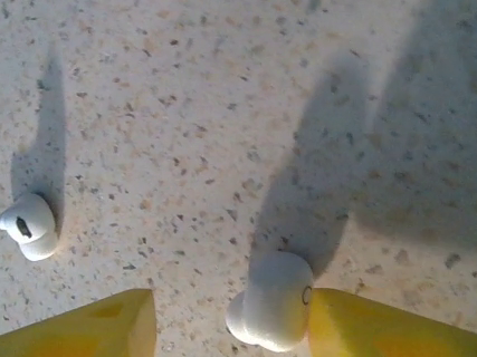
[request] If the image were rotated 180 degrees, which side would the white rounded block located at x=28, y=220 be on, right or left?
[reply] Right.
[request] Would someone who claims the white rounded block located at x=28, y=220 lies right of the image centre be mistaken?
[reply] Yes.
